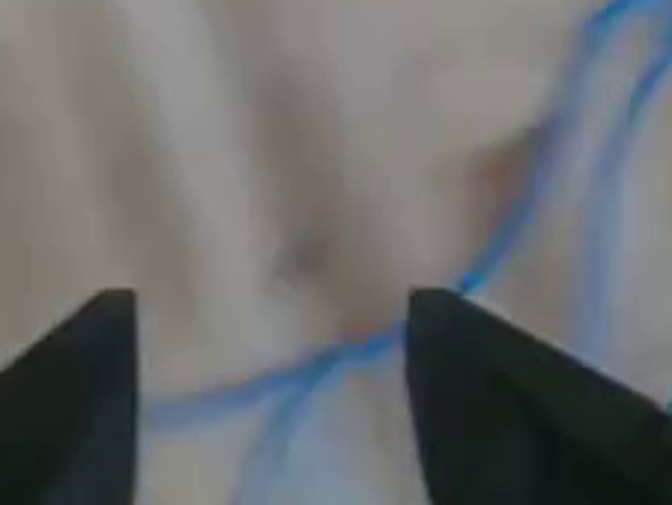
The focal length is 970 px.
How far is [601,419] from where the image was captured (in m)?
0.076

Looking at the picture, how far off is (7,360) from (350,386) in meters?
0.078

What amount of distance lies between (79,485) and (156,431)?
0.524 feet

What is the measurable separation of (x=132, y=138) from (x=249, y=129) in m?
0.026

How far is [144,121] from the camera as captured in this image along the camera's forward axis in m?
0.212

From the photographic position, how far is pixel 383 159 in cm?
22.0

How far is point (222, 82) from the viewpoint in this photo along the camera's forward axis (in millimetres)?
213

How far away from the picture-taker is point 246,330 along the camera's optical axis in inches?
8.64

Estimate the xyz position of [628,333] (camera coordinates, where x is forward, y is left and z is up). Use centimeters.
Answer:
(23.2, -6.5, -1.7)

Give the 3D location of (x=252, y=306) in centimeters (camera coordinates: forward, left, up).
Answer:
(21.9, 2.0, -1.2)

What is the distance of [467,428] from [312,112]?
0.447 ft

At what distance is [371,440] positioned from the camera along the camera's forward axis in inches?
8.88

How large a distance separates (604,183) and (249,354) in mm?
89

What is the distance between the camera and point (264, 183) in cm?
21.7

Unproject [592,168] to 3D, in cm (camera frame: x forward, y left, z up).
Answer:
(22.7, -5.7, 2.0)

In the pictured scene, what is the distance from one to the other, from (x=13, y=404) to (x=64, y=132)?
0.489 feet

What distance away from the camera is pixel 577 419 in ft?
0.247

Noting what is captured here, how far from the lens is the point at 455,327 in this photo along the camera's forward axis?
0.093 metres
